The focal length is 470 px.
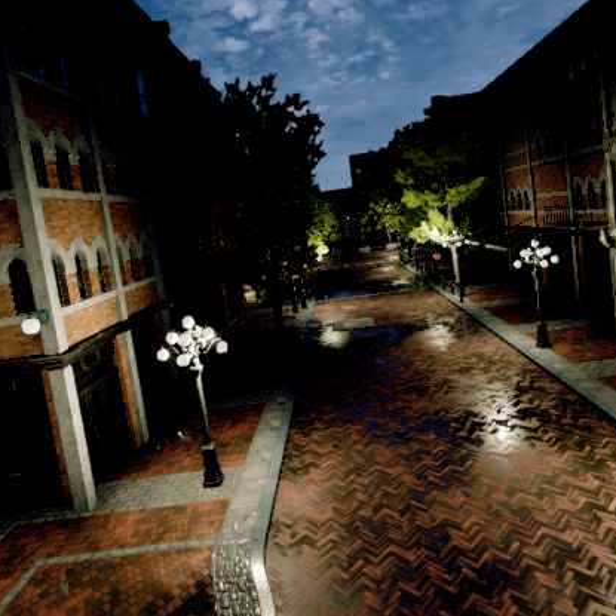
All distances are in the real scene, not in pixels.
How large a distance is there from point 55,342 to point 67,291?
132cm

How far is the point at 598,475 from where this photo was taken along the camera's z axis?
917 centimetres

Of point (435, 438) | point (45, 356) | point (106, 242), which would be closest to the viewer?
point (45, 356)

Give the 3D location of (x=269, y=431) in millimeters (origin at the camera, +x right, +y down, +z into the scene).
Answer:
(-978, 3184, 13023)

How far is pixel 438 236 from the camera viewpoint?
1036 inches

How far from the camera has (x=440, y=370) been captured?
15.9 meters

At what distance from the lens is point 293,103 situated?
19878 mm

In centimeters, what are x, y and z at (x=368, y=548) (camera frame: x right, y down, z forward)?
(104, 396, 834)

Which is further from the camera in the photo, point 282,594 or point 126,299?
point 126,299

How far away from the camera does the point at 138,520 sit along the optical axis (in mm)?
10040

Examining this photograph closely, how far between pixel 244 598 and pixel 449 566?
3.14m

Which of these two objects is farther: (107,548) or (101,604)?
(107,548)

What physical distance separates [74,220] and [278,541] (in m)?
8.16

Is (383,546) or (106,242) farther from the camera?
(106,242)

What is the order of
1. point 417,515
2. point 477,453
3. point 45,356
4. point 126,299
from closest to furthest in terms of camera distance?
point 417,515
point 45,356
point 477,453
point 126,299

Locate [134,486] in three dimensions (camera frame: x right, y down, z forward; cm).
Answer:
(-385, 392, 1133)

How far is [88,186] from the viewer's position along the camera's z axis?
12.1m

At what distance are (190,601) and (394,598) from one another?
121 inches

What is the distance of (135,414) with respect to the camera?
43.9ft

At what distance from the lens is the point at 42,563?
9174mm

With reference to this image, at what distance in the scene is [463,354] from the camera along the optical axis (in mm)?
17137

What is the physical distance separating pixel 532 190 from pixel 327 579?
2208cm

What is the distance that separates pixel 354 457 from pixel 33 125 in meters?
9.99
